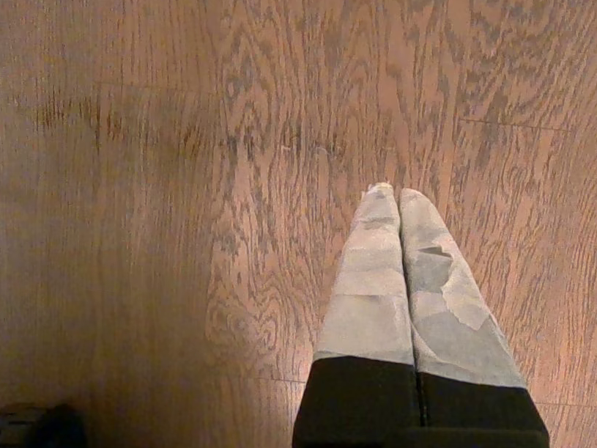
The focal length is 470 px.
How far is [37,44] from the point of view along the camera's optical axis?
510 millimetres

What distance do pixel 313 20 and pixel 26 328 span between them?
1.529 feet

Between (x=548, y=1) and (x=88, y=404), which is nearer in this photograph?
(x=548, y=1)

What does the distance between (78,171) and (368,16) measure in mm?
345

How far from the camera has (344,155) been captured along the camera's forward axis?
50.0 cm

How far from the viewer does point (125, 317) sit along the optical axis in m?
0.55

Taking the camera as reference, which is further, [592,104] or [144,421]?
[144,421]

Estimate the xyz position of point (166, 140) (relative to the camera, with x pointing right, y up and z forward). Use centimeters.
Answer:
(-13.7, 8.8, 51.4)

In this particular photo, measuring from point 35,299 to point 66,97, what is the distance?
0.23 meters

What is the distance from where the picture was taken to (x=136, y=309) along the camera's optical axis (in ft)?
1.80

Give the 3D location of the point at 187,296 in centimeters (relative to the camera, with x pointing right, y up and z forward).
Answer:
(-12.3, -8.1, 54.1)

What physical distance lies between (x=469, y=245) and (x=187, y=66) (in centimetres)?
35.4

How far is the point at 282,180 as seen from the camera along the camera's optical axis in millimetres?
510

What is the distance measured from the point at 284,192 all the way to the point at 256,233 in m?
0.06

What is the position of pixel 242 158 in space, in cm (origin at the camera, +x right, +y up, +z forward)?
(-5.8, 6.9, 51.1)

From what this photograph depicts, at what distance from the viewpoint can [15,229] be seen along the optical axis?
0.55 meters

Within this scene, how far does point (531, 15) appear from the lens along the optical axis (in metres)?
0.46

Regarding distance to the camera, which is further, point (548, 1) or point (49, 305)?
point (49, 305)

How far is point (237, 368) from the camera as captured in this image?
551 millimetres

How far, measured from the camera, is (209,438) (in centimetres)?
56.8

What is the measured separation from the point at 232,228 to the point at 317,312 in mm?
133
